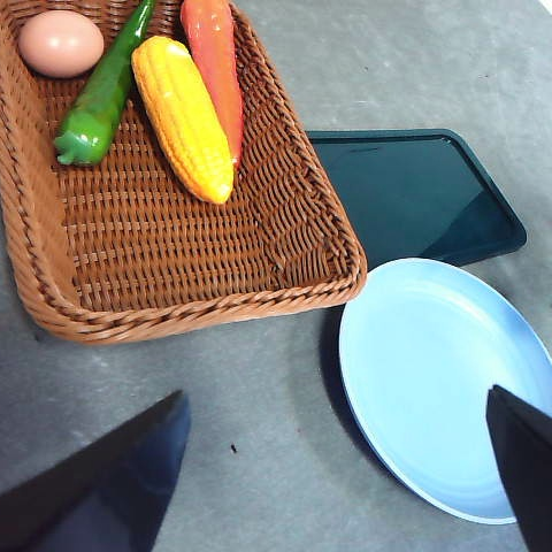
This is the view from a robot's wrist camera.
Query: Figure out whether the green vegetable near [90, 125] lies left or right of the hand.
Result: Going by the photo, left.
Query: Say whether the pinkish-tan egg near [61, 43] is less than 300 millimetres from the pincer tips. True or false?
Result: False.
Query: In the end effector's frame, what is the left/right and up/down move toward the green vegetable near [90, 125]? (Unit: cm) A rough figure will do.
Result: The alignment correction needed for the green vegetable near [90, 125] in the gripper's own frame is 16 centimetres left and 4 centimetres up.
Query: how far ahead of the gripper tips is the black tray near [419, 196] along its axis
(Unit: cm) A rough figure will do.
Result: Roughly 41 centimetres.
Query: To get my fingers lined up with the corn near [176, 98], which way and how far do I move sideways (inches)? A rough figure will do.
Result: From here, 4 inches left.
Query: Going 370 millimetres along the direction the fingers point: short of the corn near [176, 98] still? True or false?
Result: False.
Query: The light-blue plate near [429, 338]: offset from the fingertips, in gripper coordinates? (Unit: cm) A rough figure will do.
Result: The gripper should go 7 centimetres right, 12 centimetres down and 27 centimetres forward.
